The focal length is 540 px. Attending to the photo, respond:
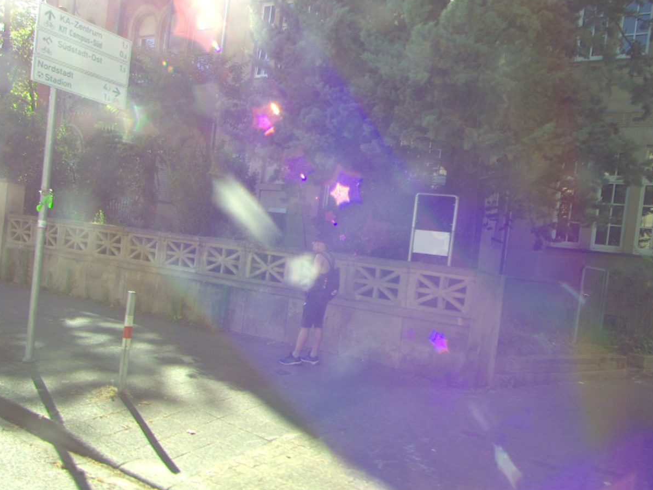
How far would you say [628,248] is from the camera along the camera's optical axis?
10916 millimetres

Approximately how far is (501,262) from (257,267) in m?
6.38

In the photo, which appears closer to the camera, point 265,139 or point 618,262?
point 265,139

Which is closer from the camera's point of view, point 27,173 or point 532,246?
point 532,246

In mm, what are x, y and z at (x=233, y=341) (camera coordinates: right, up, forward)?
(-1360, -1375, 8011)

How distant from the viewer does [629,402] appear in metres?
6.67

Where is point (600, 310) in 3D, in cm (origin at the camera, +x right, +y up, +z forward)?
(585, -133, 1104)

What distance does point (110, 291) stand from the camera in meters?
10.1

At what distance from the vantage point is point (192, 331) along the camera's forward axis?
849cm

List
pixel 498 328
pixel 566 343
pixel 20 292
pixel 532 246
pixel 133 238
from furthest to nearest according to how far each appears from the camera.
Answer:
pixel 532 246 > pixel 20 292 > pixel 133 238 > pixel 566 343 > pixel 498 328

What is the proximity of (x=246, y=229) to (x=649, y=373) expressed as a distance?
8251mm

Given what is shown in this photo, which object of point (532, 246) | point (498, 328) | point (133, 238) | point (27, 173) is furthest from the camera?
point (27, 173)

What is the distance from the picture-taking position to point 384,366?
712 cm

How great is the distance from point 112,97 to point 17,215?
6934 millimetres

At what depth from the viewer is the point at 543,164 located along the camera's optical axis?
493 cm

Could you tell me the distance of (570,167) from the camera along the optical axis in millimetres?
6620

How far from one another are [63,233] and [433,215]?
23.5 ft

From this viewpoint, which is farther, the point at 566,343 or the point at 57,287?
the point at 57,287

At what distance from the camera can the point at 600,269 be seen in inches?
363

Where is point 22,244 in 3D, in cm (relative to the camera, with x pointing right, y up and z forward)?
(-624, -2, 1165)

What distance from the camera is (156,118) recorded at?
10682 mm

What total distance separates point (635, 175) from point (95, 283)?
29.6ft

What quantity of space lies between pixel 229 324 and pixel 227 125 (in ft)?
9.59
